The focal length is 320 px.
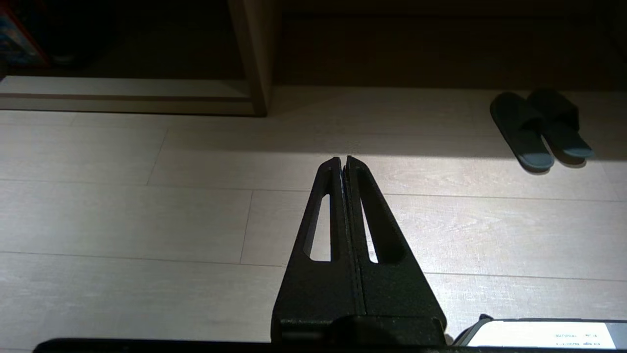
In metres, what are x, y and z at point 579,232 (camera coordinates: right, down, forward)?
(0.625, 0.127, 0.745)

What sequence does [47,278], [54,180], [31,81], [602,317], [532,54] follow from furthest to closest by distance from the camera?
[532,54]
[31,81]
[54,180]
[47,278]
[602,317]

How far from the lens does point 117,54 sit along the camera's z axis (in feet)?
3.326

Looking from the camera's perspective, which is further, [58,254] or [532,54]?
[532,54]

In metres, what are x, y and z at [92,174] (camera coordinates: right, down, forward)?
(-0.611, -0.012, 0.871)

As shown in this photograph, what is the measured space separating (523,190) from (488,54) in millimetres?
525

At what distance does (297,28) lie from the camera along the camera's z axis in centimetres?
117.1

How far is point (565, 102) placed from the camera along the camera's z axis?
0.897 metres

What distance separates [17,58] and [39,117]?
18.0 centimetres

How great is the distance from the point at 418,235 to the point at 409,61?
618 millimetres

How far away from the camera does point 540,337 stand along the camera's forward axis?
416mm

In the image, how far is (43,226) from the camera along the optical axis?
79.4cm

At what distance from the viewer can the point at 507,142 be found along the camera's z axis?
34.84 inches

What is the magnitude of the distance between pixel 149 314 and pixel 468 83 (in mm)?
1082

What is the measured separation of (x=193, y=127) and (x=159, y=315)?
0.520 meters

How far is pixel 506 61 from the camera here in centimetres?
105.4

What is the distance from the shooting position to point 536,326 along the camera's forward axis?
0.418 meters

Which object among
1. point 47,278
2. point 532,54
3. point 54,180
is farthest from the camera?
point 532,54

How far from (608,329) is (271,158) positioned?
731 millimetres

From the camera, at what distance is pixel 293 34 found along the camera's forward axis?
3.791 feet

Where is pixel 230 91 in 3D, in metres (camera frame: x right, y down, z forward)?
(-0.238, -0.250, 0.911)

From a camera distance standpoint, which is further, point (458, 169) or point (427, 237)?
point (458, 169)

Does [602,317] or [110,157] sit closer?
[602,317]
